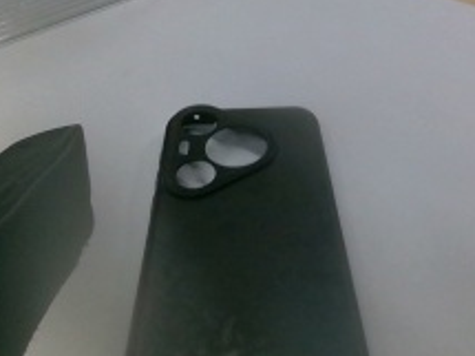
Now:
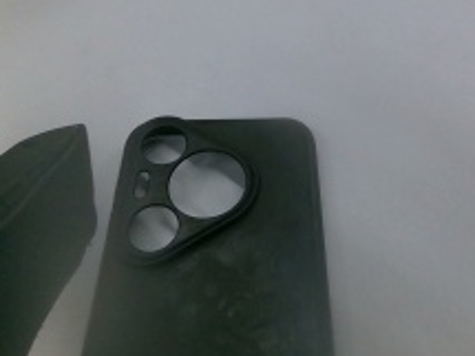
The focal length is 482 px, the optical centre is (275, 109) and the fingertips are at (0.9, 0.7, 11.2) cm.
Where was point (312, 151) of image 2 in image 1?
[317, 129]
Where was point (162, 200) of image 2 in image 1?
[200, 156]
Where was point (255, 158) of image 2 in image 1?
[273, 129]
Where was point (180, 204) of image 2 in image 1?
[214, 159]
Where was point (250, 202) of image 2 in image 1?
[271, 157]
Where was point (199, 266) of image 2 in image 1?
[234, 197]
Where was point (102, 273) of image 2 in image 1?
[155, 208]
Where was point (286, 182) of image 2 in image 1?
[299, 145]
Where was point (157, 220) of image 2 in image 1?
[198, 169]
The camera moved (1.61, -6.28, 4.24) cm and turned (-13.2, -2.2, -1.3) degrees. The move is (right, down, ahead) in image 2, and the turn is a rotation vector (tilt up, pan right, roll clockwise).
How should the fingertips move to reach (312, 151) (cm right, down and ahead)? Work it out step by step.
In image 1: (317, 129)
Lens distortion: small
With the camera's turn undone = (317, 129) rotated by (13.2, 2.2, 1.3) degrees = (337, 18)
Disparity in y = 18 - 151 = -133 px
Pixels from centre = 18 - 109 = -91 px
Depth = (focal length · move down - pixels from centre · move ahead) / disparity = (482 · (-6.28) - (-91) · 4.24) / (-133) = (-3026.96 - (-385.84)) / (-133) = -2641.12 / (-133) = 19.9 cm
Right of the camera = (x - centre x) · depth / focal length = (312 - 275) · 19.9 / 482 = 1.5 cm
Down from the camera = (y - centre y) · depth / focal length = (151 - 109) · 19.9 / 482 = 1.7 cm
From the fingertips = (right, down, depth) - fingertips = (1.5, 1.7, 19.9) - (0.9, 0.7, 11.2) = (0.6, 1.0, 8.7) cm
Would closing now pinch that exact spot? no
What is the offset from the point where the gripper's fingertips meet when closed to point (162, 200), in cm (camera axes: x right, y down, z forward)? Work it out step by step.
In image 1: (200, 156)
Lens distortion: small
With the camera's turn undone = (200, 156) rotated by (13.2, 2.2, 1.3) degrees = (219, 43)
Disparity in y = 43 - 200 = -157 px
Pixels from centre = 43 - 109 = -66 px
Depth = (focal length · move down - pixels from centre · move ahead) / disparity = (482 · (-6.28) - (-66) · 4.24) / (-157) = (-3026.96 - (-279.84)) / (-157) = -2747.12 / (-157) = 17.5 cm
Right of the camera = (x - centre x) · depth / focal length = (162 - 275) · 17.5 / 482 = -4.1 cm
Down from the camera = (y - centre y) · depth / focal length = (200 - 109) · 17.5 / 482 = 3.3 cm
From the fingertips = (right, down, depth) - fingertips = (-4.1, 3.3, 17.5) - (0.9, 0.7, 11.2) = (-5.0, 2.6, 6.3) cm
Would closing now pinch that exact spot? no
